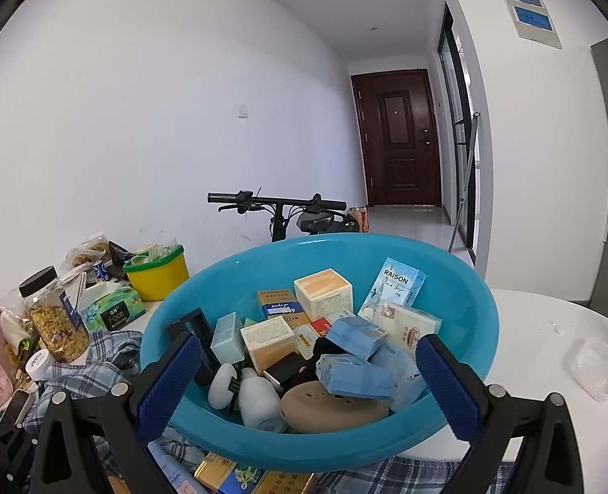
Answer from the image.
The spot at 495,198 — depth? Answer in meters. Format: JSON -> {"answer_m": 1.045}
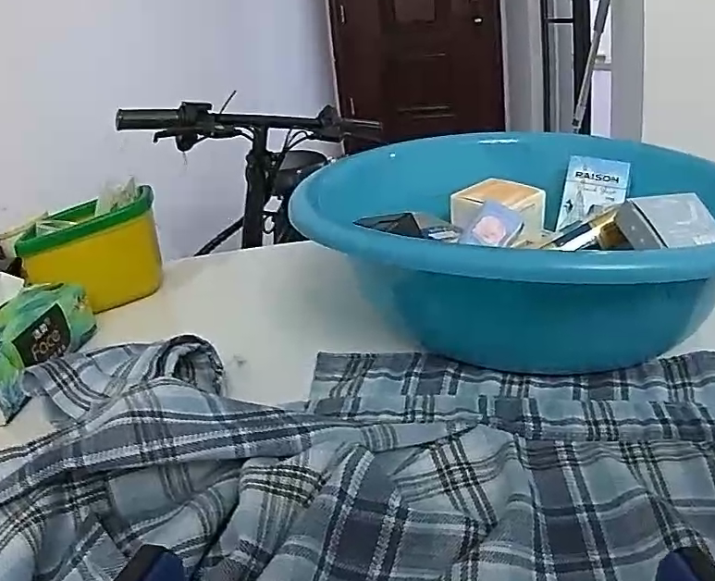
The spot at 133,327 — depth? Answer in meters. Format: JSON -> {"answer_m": 0.468}
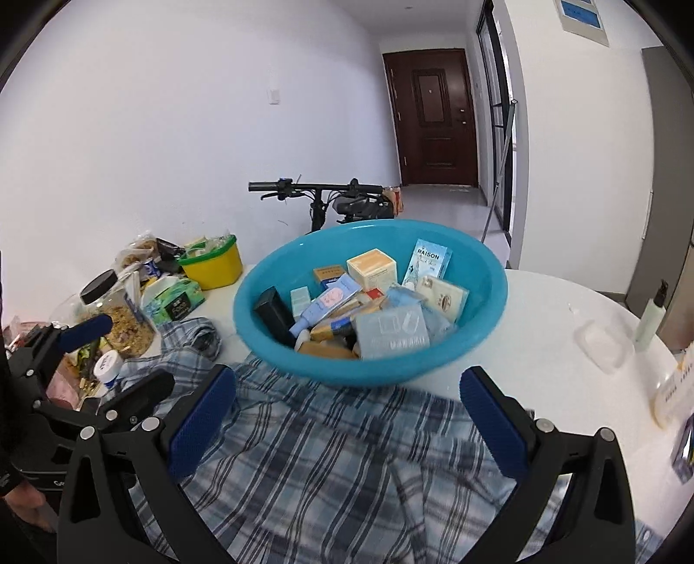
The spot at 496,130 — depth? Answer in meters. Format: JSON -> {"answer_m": 2.053}
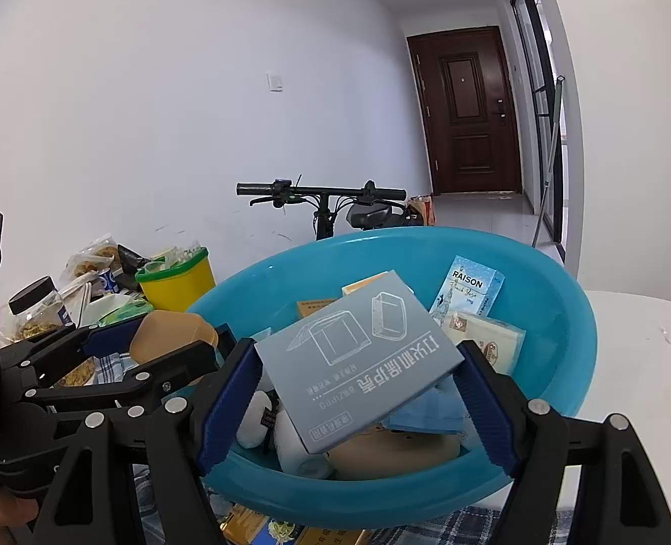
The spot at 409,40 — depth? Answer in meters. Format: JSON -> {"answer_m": 3.044}
